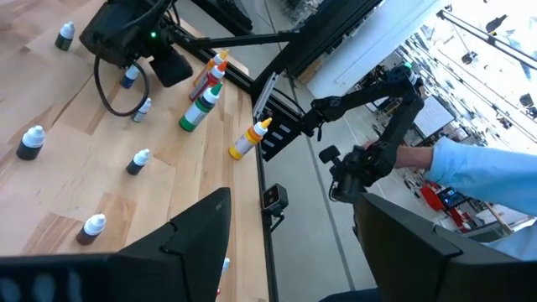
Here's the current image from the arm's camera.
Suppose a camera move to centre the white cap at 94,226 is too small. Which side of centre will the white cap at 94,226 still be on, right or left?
left
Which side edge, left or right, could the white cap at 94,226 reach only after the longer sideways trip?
right
